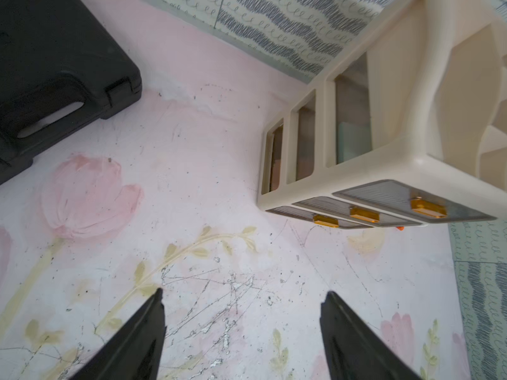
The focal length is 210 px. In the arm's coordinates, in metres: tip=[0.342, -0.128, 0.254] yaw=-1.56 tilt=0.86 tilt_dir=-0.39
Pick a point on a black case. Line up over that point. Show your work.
Black case: pixel (33, 57)
Going straight down, the gripper lands at: (175, 272)
Error right in the picture ≈ -0.179 m
Error up in the picture ≈ 0.216 m
Picture right, in the arm's axes = (cos(yaw), sin(yaw)) = (cos(-1.56), sin(-1.56)) = (0.011, -1.000)
Picture up, in the arm's axes = (-sin(yaw), cos(yaw)) = (1.000, 0.011)
Move = error right × picture right + error up × picture up = -0.179 × (0.011, -1.000) + 0.216 × (1.000, 0.011) = (0.214, 0.181) m
Target = tip + move = (0.342, -0.128) + (0.214, 0.181) = (0.556, 0.053) m
Length of the move = √(0.214² + 0.181²) = 0.280 m
Lined up already (within 0.02 m)? 0.280 ≥ 0.02, so no
